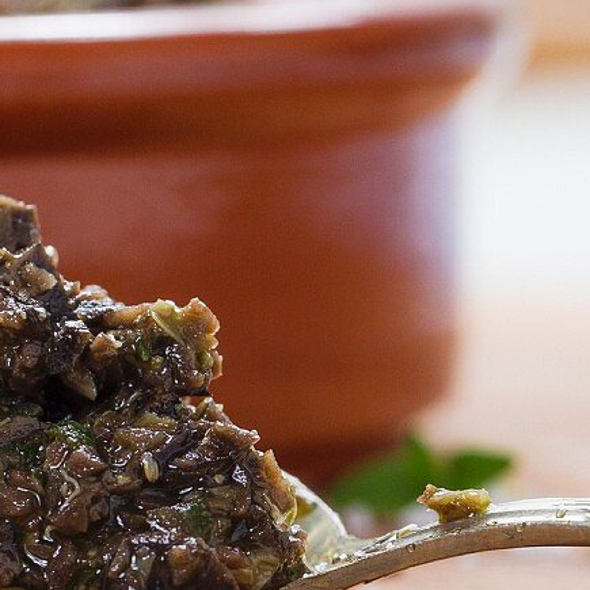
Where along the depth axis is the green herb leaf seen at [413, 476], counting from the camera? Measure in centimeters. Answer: In this image, the depth of the green herb leaf seen at [413, 476] is roughly 28 cm.
